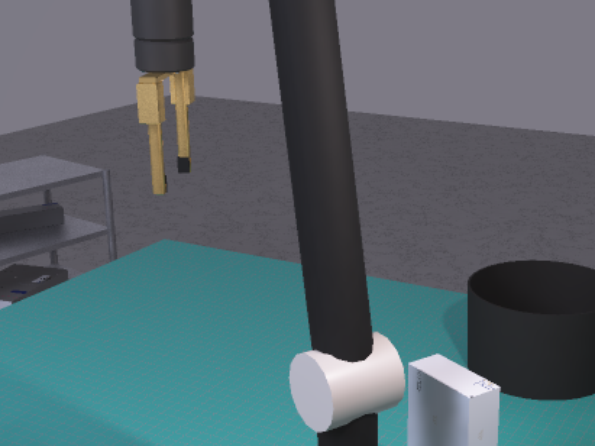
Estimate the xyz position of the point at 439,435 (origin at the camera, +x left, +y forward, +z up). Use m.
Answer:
(-0.133, 0.908, -0.199)

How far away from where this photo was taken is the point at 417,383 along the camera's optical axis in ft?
3.030

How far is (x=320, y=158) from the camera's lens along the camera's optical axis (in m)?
0.789

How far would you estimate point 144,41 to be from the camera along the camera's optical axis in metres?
1.008

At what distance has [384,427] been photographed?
44.75 inches

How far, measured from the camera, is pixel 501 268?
1329mm

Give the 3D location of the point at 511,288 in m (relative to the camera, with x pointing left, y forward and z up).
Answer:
(-0.299, 1.342, -0.092)

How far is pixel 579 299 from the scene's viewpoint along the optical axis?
4.327 ft

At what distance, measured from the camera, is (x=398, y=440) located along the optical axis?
1107 mm

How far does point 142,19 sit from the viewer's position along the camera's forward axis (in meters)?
0.998

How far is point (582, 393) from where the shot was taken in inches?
46.69
